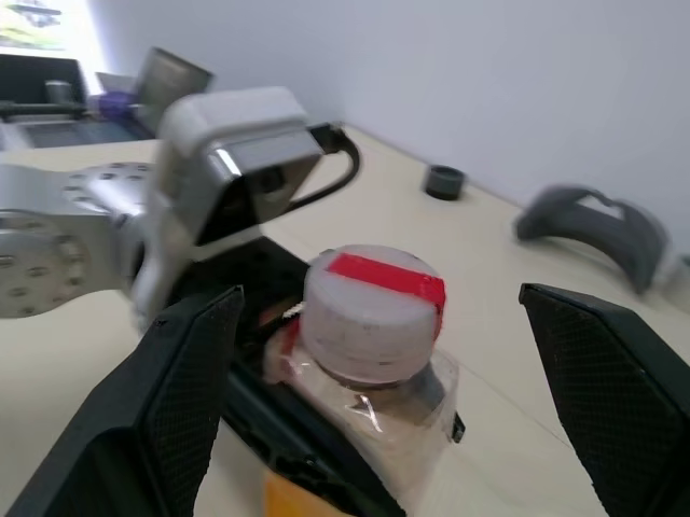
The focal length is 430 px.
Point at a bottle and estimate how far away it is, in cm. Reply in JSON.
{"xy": [358, 354], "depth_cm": 10.7}
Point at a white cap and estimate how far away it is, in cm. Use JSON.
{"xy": [370, 333], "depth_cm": 10.3}
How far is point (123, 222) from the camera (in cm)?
18.4
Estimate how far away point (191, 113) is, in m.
0.12
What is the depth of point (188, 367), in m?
0.07
